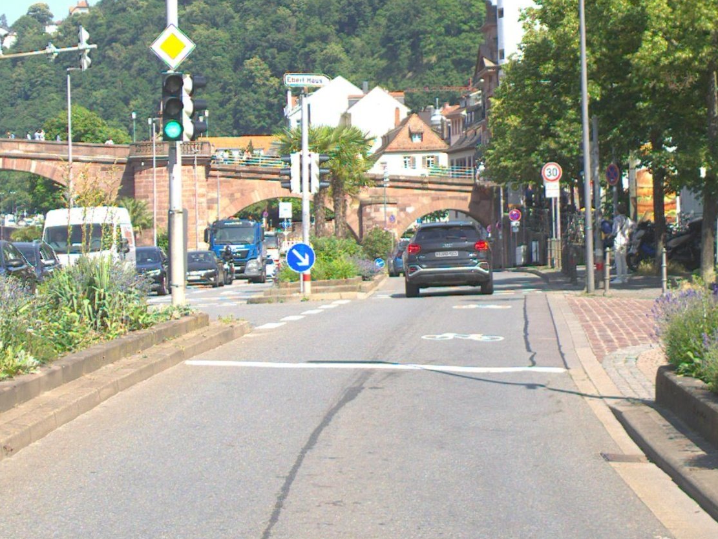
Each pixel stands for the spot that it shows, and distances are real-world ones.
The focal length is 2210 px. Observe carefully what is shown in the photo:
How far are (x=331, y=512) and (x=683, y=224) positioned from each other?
4171 centimetres

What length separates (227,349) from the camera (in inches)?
932

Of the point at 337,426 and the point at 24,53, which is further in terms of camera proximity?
the point at 24,53

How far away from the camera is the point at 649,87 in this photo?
50947 millimetres

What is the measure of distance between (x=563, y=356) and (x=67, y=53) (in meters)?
26.4

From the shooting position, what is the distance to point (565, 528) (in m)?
11.0

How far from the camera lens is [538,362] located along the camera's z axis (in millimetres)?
22082

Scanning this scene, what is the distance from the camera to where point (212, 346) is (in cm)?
2311

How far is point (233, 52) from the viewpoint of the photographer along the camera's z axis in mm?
27295

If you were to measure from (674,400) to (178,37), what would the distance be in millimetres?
11533

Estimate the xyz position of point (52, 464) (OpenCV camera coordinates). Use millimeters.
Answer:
(-1840, 1161, 13244)

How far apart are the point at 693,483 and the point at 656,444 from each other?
2086 mm

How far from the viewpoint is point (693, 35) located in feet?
146

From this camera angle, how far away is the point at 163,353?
21.1 meters

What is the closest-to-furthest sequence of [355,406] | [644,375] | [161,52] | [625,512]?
[625,512] → [355,406] → [644,375] → [161,52]

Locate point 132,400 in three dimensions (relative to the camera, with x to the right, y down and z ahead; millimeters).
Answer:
(-1793, 1035, 17536)

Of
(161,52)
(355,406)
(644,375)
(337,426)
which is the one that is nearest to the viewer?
(337,426)

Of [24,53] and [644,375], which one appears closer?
[644,375]

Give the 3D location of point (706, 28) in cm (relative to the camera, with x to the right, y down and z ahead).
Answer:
(677, -468, 4347)

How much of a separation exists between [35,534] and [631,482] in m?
3.90

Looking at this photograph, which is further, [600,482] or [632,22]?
[632,22]

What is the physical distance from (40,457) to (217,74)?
14012mm

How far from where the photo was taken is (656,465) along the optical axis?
13.7m
